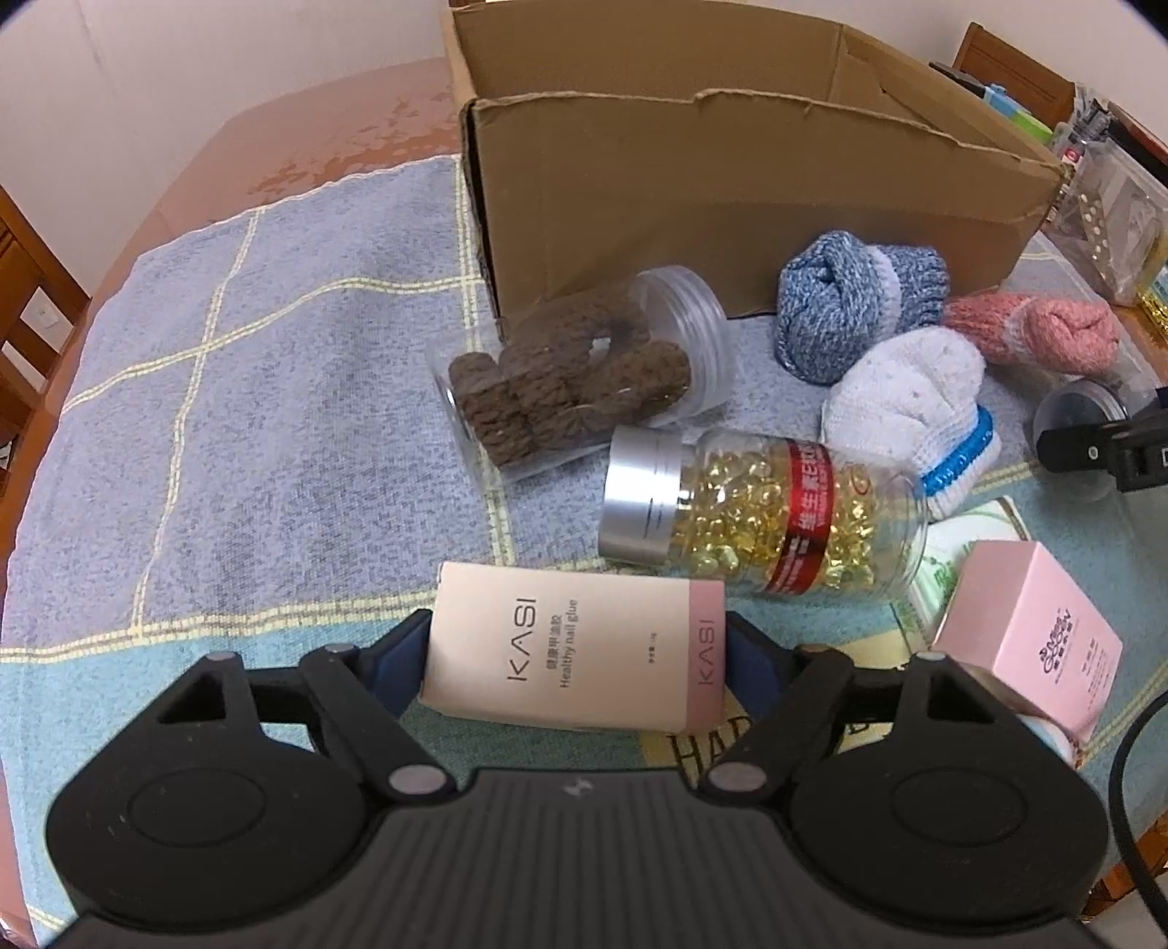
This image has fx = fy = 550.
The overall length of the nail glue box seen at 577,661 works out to seven centimetres.
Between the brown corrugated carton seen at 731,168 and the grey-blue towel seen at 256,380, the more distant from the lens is the grey-blue towel.
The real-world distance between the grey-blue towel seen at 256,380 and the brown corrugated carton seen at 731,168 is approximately twenty-one centimetres.
